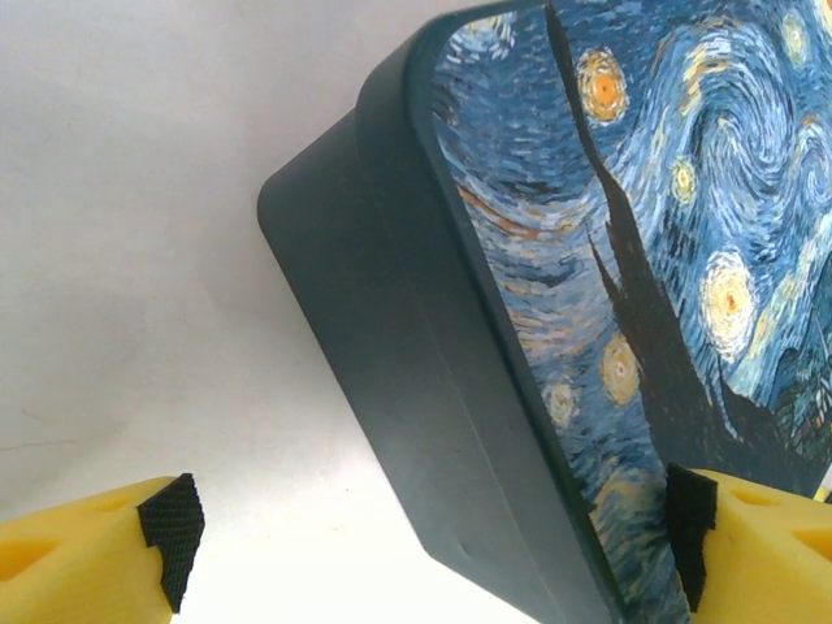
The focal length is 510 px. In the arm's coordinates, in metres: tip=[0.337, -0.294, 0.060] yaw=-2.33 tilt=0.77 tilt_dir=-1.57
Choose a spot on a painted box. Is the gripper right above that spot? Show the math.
Painted box: at (429, 377)
Spot straight below the gripper: (322, 456)
Offset right in the picture ≈ -0.002 m
Offset up in the picture ≈ 0.023 m
Picture right, in the arm's axes = (cos(yaw), sin(yaw)) = (cos(-2.33), sin(-2.33)) = (-0.688, -0.725)
Picture up, in the arm's axes = (-sin(yaw), cos(yaw)) = (0.725, -0.688)
Move = offset right × picture right + offset up × picture up = -0.002 × (-0.688, -0.725) + 0.023 × (0.725, -0.688) = (0.018, -0.014) m
Goal = tip + move = (0.337, -0.294) + (0.018, -0.014) = (0.355, -0.308) m
Length of the move = √(0.018² + (-0.014)²) = 0.023 m
Lined up (within 0.02 m)? 0.023 ≥ 0.02, so no
